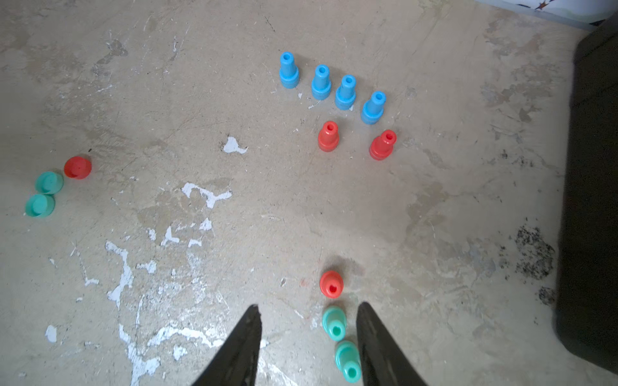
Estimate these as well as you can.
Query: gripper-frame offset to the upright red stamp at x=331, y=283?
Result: You'd move 0.9 inches right, 3.3 inches down and 3.6 inches forward.
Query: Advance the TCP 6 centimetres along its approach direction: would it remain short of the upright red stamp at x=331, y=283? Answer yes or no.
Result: yes
